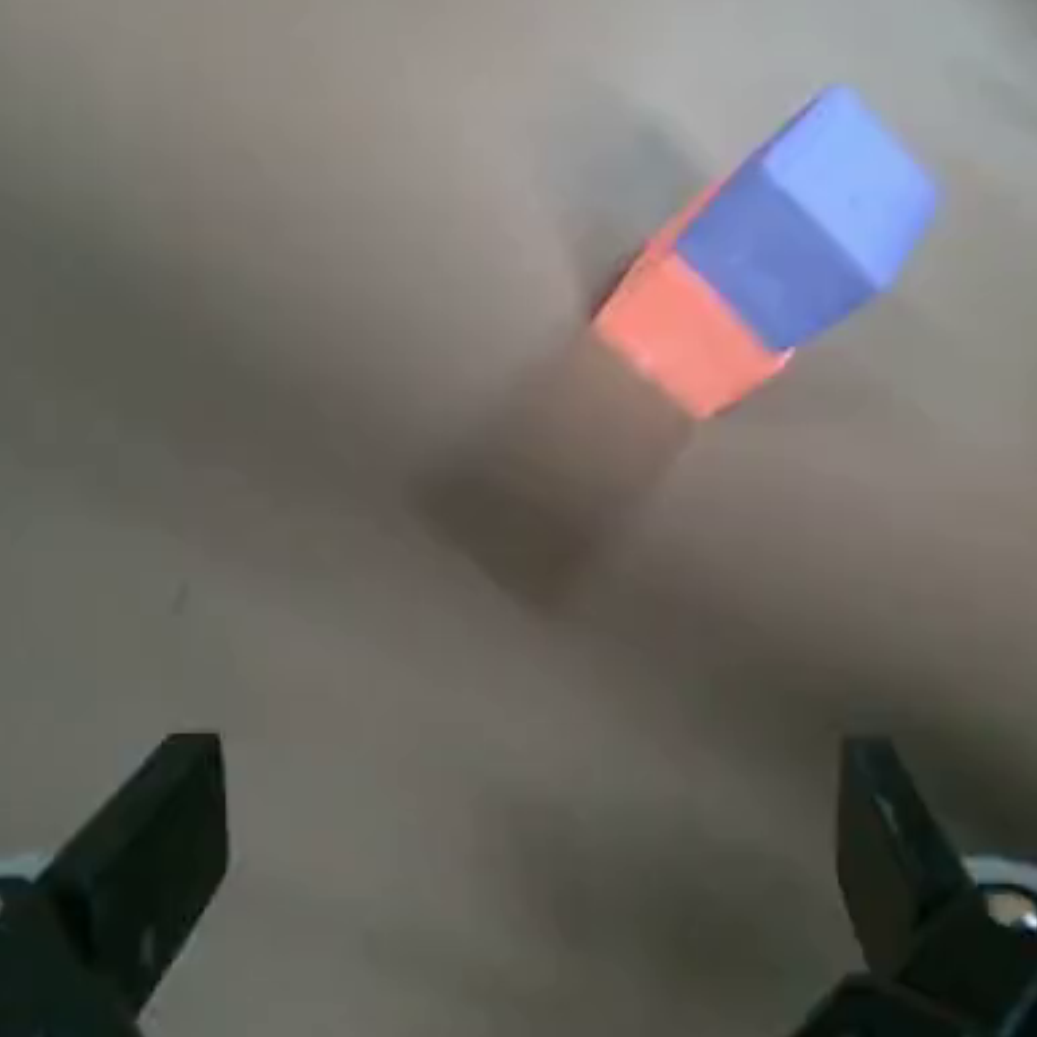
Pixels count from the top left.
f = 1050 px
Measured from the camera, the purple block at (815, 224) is 33.9 cm away.
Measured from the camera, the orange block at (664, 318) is 41.2 cm away.
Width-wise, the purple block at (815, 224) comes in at 8.0 cm.
